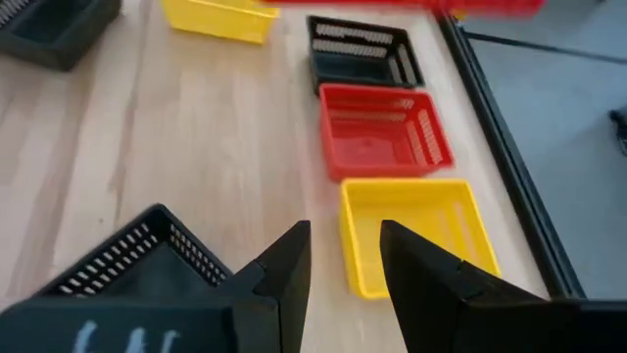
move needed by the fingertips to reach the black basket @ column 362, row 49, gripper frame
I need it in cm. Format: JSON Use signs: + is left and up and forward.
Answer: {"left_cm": -6.2, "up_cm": 7.0, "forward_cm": 41.7}
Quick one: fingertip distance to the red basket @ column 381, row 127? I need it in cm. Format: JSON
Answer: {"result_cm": 34.4}
